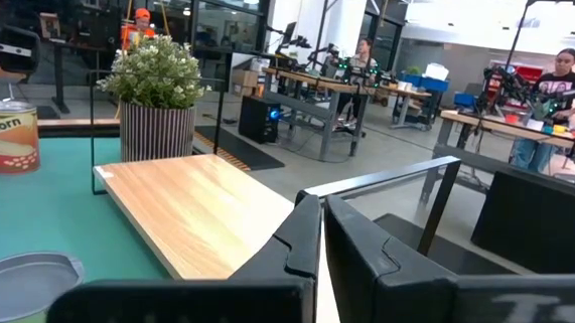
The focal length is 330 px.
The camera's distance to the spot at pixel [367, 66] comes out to 3.39 meters.
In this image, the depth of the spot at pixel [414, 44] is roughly 4.63 meters.
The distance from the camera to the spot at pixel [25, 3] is 3.36 meters.
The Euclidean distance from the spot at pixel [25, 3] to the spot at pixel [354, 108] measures 3.61 meters.
